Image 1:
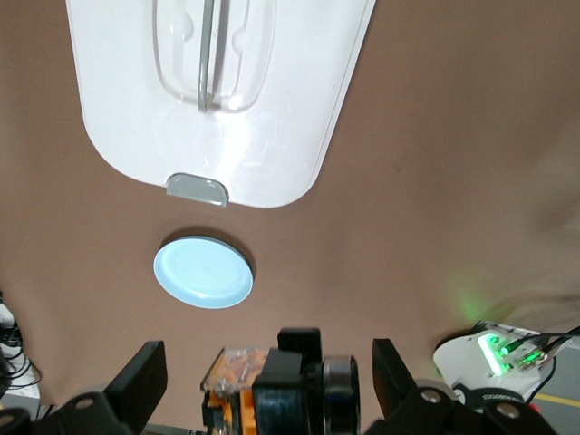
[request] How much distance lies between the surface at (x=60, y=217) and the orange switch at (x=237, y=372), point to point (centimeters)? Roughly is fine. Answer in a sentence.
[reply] The straight-line distance between the surface at (x=60, y=217) and the orange switch at (x=237, y=372) is 58 centimetres.
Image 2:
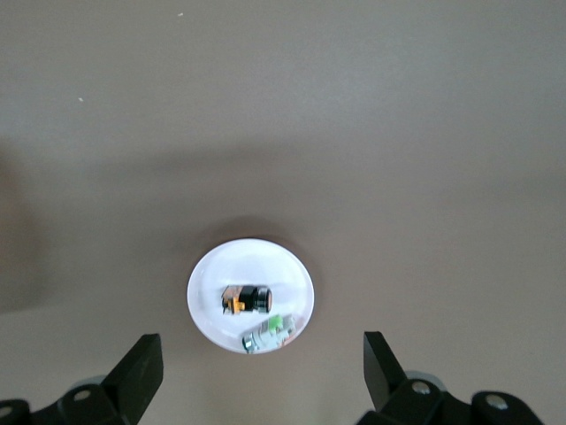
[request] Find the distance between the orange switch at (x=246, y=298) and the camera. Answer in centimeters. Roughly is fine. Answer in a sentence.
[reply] Looking through the camera, the orange switch at (x=246, y=298) is about 48 centimetres away.
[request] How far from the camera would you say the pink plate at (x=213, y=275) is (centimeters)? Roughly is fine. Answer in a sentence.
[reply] From where the picture was taken, the pink plate at (x=213, y=275) is about 50 centimetres away.
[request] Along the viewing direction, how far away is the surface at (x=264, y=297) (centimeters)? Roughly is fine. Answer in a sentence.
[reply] The surface at (x=264, y=297) has a depth from the camera of 48 centimetres.
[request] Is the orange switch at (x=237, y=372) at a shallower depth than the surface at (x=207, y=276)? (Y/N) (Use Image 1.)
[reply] Y.
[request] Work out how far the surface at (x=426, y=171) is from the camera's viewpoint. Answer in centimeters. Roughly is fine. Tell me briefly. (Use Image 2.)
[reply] The surface at (x=426, y=171) is at a depth of 47 centimetres.
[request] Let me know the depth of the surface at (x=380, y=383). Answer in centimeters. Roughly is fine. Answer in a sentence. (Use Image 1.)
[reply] The z-distance from the camera to the surface at (x=380, y=383) is 14 centimetres.
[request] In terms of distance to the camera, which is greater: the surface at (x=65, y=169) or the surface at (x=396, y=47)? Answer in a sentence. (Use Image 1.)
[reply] Of the surface at (x=65, y=169) and the surface at (x=396, y=47), the one sitting further away is the surface at (x=65, y=169).
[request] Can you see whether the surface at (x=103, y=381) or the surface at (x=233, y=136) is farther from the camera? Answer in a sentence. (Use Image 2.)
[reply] As for the surface at (x=103, y=381) and the surface at (x=233, y=136), the farther away is the surface at (x=233, y=136).
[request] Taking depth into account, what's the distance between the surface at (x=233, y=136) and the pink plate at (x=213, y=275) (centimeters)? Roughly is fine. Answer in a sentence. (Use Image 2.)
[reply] The surface at (x=233, y=136) and the pink plate at (x=213, y=275) sit about 20 centimetres from each other.
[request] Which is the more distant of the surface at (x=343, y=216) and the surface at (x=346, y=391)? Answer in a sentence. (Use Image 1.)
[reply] Of the surface at (x=343, y=216) and the surface at (x=346, y=391), the one sitting further away is the surface at (x=343, y=216).
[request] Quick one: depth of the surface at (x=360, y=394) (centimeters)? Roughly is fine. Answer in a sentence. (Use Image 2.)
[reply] Relative to the camera, the surface at (x=360, y=394) sits at a depth of 57 centimetres.
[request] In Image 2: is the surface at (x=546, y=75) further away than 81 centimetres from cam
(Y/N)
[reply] N.
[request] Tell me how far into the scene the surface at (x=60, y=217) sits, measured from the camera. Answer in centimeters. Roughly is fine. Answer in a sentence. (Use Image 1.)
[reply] The camera is separated from the surface at (x=60, y=217) by 62 centimetres.
